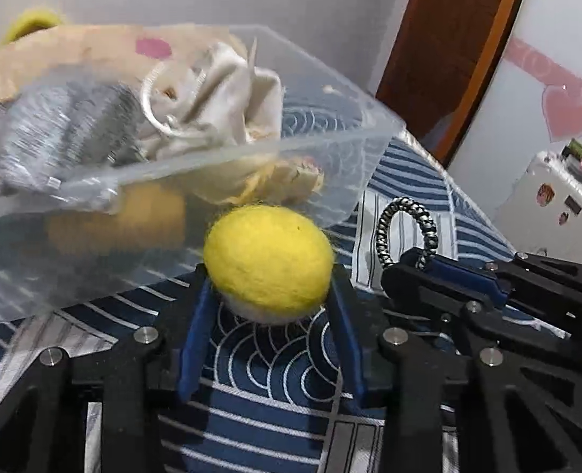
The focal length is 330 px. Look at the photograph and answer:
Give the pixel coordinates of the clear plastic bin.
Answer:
[325, 145]

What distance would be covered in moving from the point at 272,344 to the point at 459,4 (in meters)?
2.152

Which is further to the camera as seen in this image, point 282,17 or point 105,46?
point 282,17

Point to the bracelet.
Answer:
[404,230]

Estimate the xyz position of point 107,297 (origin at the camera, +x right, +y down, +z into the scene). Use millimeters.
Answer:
(-84, 31, 135)

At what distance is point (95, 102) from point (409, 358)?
129 millimetres

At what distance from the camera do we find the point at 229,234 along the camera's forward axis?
0.105 metres

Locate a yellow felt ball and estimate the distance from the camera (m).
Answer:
(269, 259), 0.099 m

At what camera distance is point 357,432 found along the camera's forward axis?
0.121 meters

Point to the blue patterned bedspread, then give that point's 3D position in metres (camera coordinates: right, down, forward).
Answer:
(261, 386), at (-0.011, 0.063, 0.128)

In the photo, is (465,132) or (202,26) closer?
(202,26)

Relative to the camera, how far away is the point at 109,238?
0.110 metres

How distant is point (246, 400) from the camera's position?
4.83 inches

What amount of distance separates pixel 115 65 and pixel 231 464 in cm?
60.7

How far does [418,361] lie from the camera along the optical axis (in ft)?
0.223

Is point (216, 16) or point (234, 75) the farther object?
point (216, 16)

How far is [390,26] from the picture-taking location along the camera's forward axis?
1.865 m

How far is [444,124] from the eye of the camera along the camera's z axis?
5.701 feet

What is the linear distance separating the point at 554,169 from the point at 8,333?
2.978ft

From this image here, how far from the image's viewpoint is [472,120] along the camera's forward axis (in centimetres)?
113.3

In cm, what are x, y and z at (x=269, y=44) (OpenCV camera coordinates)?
(-1.5, -14.2, 21.4)
